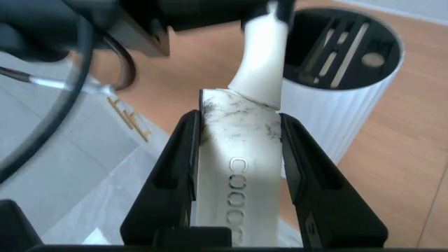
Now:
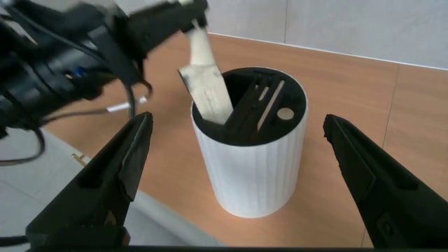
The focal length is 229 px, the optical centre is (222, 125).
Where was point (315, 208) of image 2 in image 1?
[365, 183]
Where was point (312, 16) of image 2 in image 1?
out of view
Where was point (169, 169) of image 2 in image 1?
hidden
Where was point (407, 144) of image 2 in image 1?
out of view
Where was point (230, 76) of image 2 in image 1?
[302, 19]
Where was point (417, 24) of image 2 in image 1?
out of view
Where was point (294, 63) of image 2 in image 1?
hidden
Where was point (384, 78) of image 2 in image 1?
out of view
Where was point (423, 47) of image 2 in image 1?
out of view
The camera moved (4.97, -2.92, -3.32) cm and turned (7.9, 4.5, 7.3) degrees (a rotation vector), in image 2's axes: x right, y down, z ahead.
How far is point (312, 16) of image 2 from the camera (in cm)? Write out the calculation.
Same point in image 1: out of view, so can't triangulate
Estimated depth ≈ 61.4 cm
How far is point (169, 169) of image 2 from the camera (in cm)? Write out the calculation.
Same point in image 1: hidden, so can't triangulate
Estimated depth ≈ 50.5 cm
